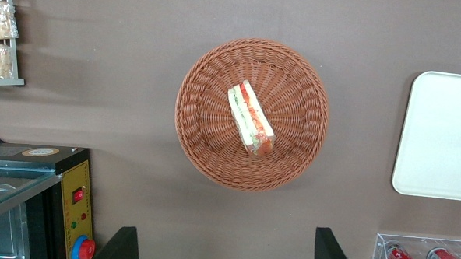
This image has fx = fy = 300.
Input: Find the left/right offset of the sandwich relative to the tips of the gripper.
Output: 1.1 cm right
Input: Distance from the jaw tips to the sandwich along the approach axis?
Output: 38.1 cm
